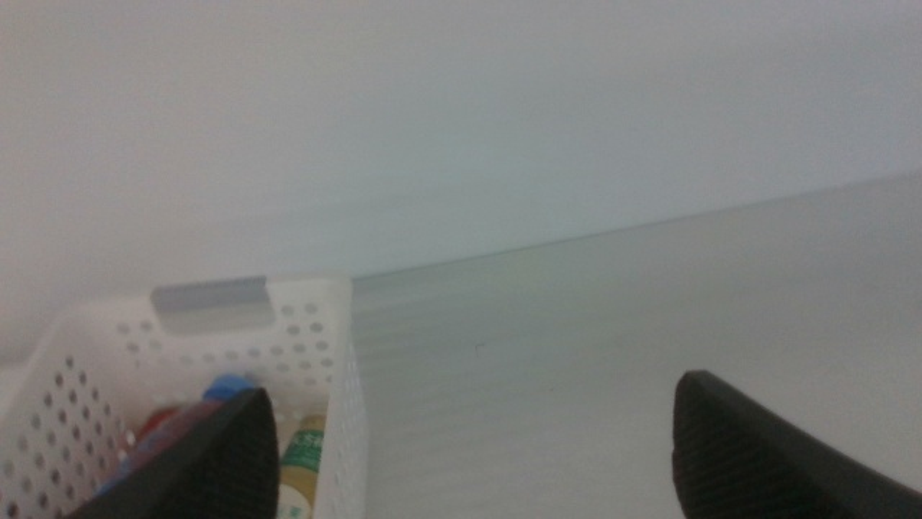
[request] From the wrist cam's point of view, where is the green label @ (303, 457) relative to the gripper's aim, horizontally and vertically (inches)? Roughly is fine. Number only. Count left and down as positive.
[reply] [4, 8]
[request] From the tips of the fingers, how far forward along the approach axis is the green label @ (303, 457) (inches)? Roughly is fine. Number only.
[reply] 9
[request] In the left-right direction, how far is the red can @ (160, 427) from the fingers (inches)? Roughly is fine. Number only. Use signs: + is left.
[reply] 7
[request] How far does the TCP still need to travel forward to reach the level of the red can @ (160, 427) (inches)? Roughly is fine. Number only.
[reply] 9
